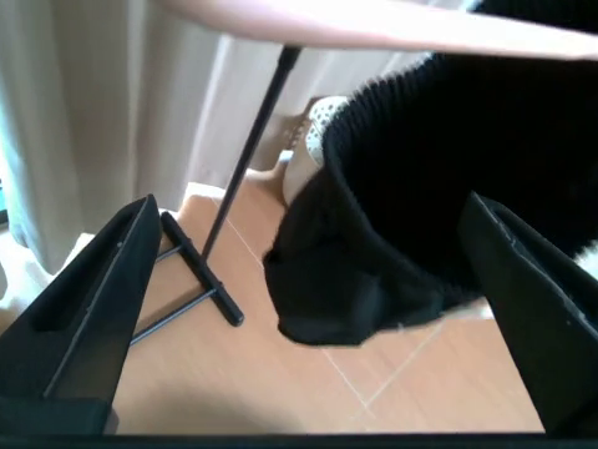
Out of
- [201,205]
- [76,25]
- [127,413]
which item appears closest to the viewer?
[76,25]

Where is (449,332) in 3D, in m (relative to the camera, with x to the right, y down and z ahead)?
(0.530, 0.383, 1.463)

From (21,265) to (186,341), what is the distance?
462 millimetres

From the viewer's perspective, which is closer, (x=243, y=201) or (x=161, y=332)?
(x=161, y=332)

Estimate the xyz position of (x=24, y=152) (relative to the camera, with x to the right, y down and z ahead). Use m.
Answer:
(-0.436, -0.114, 0.623)

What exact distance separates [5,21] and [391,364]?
4.142ft

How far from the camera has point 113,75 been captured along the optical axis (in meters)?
0.660

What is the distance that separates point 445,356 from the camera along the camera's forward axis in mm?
1404

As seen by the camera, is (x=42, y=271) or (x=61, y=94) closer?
(x=61, y=94)

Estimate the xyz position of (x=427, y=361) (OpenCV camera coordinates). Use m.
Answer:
(0.426, 0.454, 1.365)

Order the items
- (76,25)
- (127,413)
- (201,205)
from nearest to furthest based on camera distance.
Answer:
(76,25), (127,413), (201,205)

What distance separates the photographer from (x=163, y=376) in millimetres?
1009

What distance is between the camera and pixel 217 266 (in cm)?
123.1

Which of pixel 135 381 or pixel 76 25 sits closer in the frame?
pixel 76 25

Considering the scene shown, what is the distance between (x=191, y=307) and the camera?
110.1 cm

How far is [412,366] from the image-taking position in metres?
1.335

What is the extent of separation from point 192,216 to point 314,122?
0.477m

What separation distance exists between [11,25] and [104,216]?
23.52 inches

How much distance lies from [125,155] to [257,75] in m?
0.331

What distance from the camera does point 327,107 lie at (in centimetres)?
124.1

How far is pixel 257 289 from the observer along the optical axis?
124.0 centimetres

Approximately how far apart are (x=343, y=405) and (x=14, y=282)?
3.043 ft

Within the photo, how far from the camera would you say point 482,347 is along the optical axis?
1.481 m
